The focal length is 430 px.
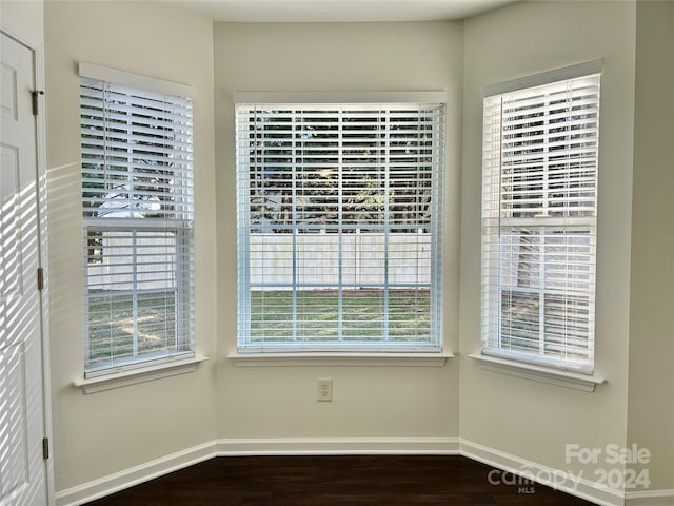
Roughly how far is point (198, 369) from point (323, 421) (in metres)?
0.82

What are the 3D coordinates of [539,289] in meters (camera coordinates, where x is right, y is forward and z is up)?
(1.10, 2.34, -0.20)

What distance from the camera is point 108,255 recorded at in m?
2.25

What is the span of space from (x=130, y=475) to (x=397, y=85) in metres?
2.63

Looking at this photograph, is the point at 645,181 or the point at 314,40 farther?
the point at 314,40

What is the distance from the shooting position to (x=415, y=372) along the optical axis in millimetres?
2625

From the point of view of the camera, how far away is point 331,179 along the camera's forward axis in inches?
102

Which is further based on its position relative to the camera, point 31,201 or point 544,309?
point 544,309

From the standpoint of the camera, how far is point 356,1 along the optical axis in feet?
7.56

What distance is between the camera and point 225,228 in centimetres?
259

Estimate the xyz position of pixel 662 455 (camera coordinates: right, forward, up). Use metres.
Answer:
(1.58, 2.10, -0.98)

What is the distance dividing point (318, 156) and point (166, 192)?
0.89 m

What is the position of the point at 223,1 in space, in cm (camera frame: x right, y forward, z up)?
(-60, 230, 134)

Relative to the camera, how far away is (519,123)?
2367mm

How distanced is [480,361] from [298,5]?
2238 millimetres

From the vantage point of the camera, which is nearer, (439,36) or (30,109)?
(30,109)

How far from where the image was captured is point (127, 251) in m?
2.30

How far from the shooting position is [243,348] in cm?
262

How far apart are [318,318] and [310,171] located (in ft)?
2.93

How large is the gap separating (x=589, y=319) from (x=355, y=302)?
4.10ft

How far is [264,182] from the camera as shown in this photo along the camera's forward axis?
101 inches
